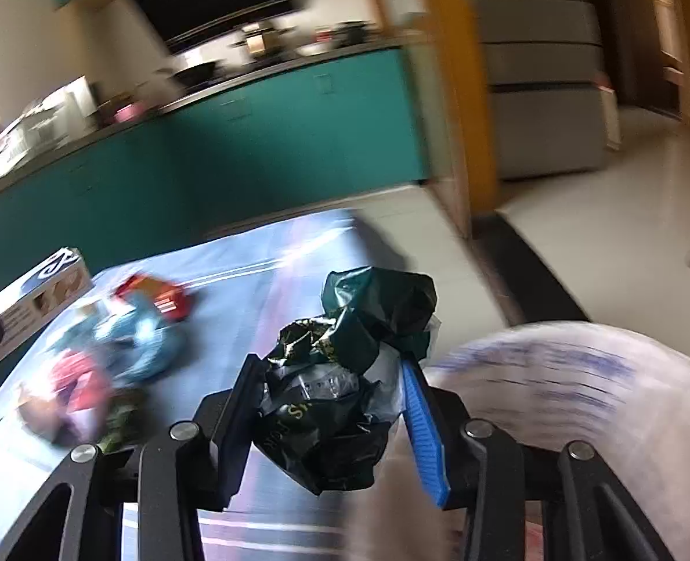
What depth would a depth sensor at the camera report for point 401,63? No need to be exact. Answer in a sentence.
It's roughly 1.5 metres from the lens.
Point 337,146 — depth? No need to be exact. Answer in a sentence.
I'd estimate 1.7 metres.
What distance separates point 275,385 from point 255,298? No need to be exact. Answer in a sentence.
It comes to 0.3 metres.
